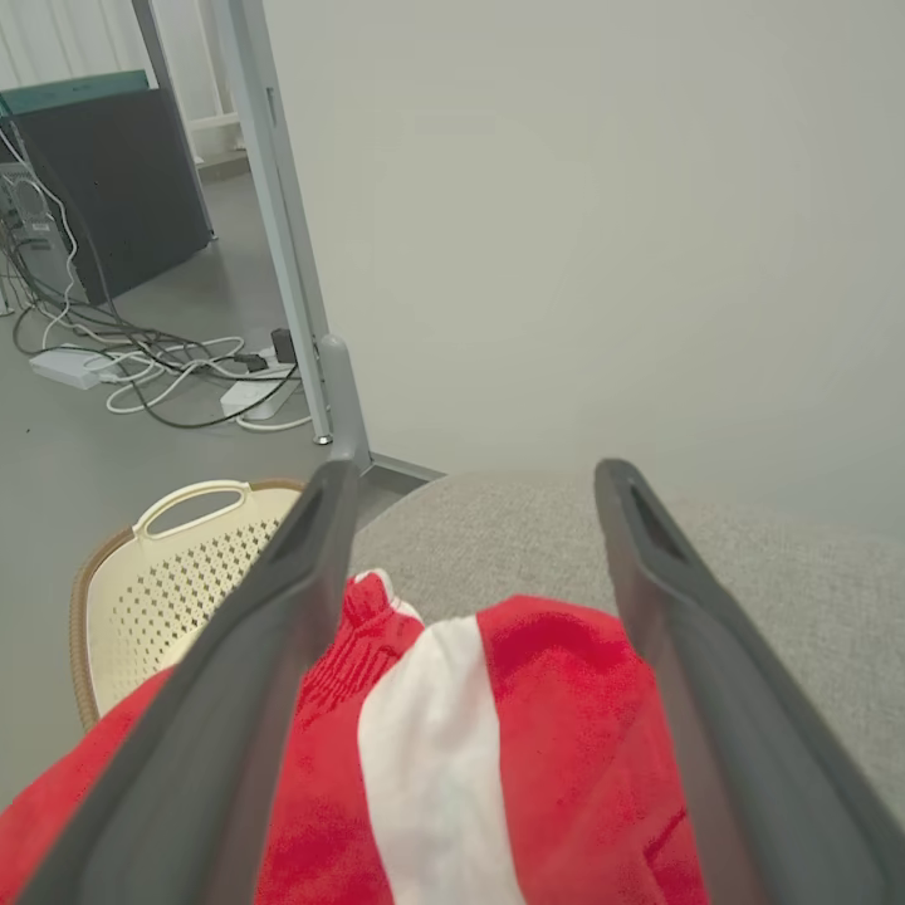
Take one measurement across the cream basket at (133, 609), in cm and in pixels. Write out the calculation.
Physical span ~ 24.6 cm
Endpoints: (74, 687), (232, 481)
Span in the image = sqrt((232 - 74)**2 + (687 - 481)**2) = 260 px
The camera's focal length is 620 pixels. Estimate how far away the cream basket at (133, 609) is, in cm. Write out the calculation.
Distance from the camera = focal length * physical span / span in the image = 620 * 24.6 / 260 = 58.7 cm
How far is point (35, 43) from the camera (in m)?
2.102
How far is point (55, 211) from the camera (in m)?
1.398
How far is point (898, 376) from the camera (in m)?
0.464
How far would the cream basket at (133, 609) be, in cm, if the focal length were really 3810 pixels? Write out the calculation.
Distance from the camera = focal length * physical span / span in the image = 3810 * 24.6 / 260 = 360.5 cm
